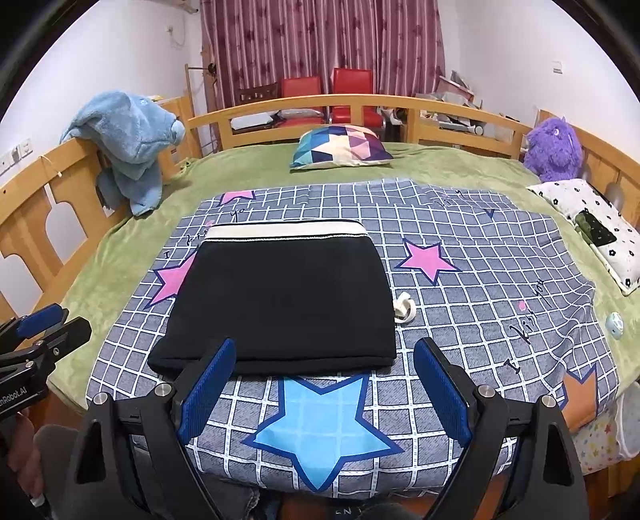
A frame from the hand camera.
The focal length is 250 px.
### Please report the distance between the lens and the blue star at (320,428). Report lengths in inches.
9.1 in, roughly.

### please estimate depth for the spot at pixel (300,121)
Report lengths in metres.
1.648 m.

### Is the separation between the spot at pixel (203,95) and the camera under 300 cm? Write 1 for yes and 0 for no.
1

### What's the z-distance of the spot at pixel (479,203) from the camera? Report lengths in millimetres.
Approximately 578 mm.

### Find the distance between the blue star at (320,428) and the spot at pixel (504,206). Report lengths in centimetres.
~75.5 cm

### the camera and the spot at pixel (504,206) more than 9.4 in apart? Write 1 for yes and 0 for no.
1

